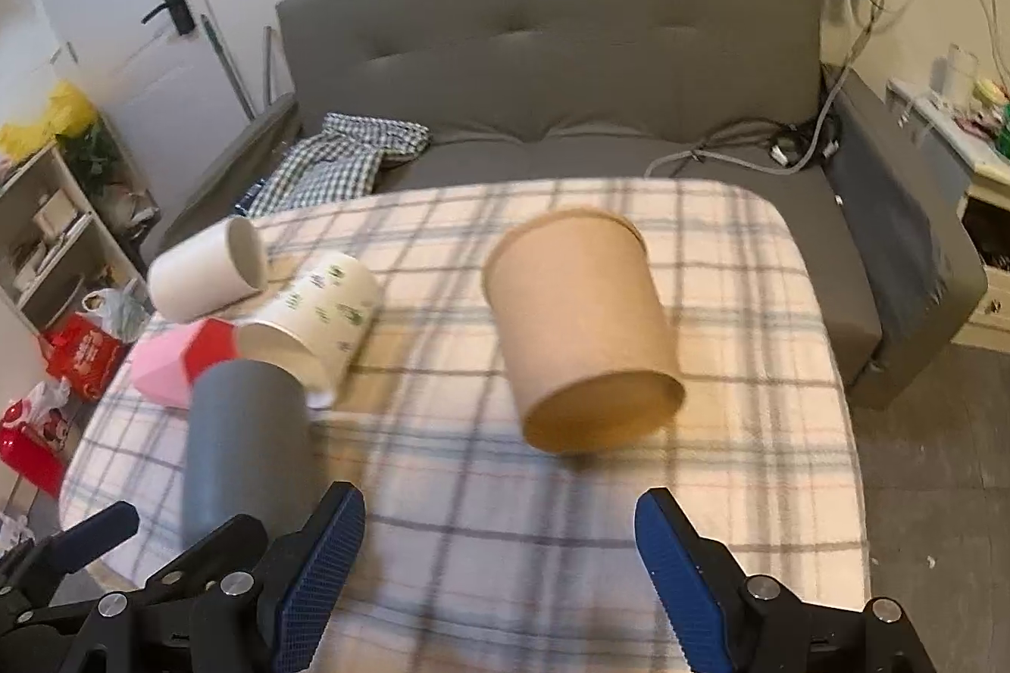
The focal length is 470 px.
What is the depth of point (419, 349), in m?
0.29
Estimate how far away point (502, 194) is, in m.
0.38
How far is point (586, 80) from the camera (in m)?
0.75
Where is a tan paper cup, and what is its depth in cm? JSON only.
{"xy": [580, 331], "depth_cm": 17.6}
